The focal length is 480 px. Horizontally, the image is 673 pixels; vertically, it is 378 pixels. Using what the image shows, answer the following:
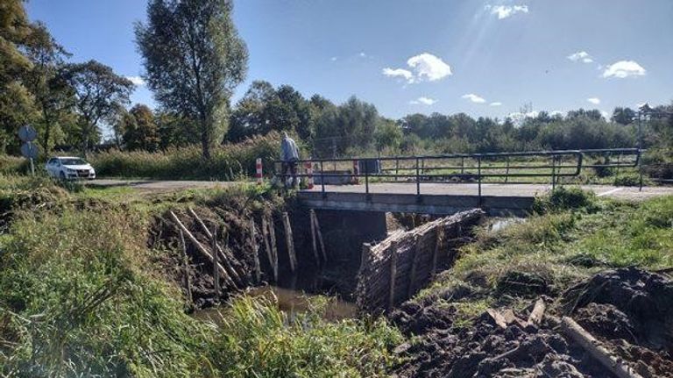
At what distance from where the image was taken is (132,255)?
7605 mm

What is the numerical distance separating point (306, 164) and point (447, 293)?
11.4 meters

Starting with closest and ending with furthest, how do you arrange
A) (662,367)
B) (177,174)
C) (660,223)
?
1. (662,367)
2. (660,223)
3. (177,174)

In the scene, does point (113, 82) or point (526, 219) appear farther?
point (113, 82)

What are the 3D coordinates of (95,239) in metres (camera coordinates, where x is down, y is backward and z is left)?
(0.78, -7.47, 3.72)

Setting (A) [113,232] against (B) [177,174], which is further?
(B) [177,174]

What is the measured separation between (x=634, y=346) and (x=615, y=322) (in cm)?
50

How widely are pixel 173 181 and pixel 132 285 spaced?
16.5 meters

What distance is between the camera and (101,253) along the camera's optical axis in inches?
289

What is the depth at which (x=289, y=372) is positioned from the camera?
4.38 m

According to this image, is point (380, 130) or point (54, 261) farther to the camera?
point (380, 130)

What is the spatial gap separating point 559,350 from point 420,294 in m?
2.98

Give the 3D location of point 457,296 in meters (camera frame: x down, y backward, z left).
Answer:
(1.37, -6.15, -1.54)

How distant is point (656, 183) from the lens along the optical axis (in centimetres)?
1251

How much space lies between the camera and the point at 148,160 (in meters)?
26.5

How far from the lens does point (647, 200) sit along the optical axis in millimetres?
8953

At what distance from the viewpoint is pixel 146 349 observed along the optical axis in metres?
5.05

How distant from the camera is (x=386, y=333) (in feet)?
17.8

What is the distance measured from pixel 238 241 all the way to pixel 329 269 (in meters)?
2.70

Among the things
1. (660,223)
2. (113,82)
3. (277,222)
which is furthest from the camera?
(113,82)

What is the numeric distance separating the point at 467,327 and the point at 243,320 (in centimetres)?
234

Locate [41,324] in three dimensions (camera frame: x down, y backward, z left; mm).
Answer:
(1336, -4793, 2920)

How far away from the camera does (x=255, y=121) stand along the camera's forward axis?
5306cm
